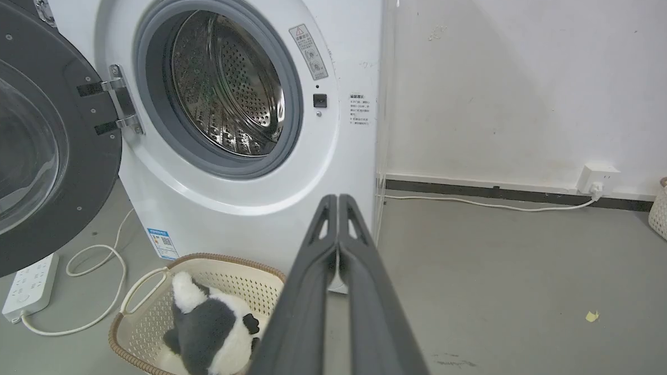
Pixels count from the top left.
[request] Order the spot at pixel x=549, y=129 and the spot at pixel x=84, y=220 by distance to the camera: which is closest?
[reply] spot at pixel x=84, y=220
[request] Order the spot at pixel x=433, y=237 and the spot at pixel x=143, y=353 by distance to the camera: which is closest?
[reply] spot at pixel x=143, y=353
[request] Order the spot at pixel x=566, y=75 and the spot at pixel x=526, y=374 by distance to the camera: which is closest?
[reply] spot at pixel x=526, y=374
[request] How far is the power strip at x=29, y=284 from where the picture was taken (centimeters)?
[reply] 71.6
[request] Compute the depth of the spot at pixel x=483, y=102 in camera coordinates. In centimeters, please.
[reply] 86.1
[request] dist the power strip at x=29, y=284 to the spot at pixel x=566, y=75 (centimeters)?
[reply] 163.3
